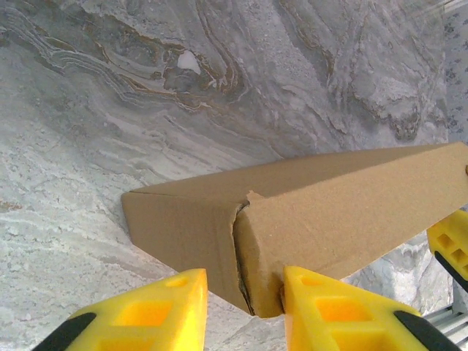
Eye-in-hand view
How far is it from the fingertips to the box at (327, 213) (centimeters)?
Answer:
4.6
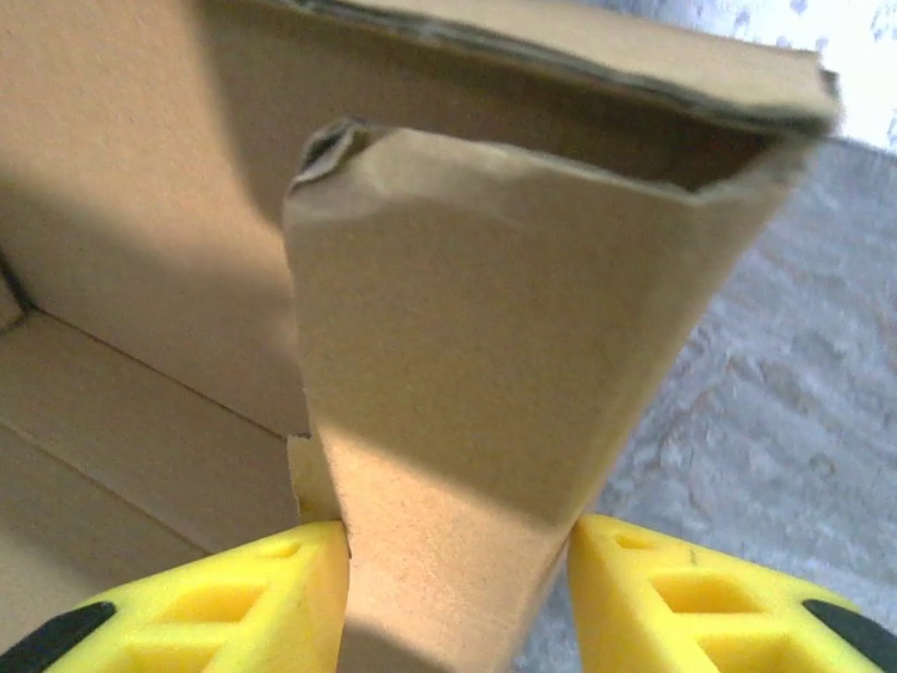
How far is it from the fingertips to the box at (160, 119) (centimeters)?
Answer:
10.2
